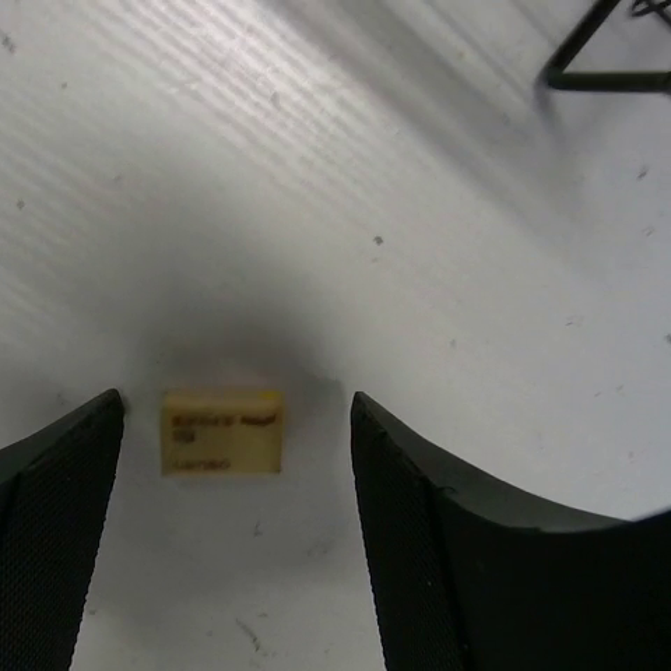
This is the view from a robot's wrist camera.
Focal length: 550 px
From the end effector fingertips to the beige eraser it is 1.0 centimeters.
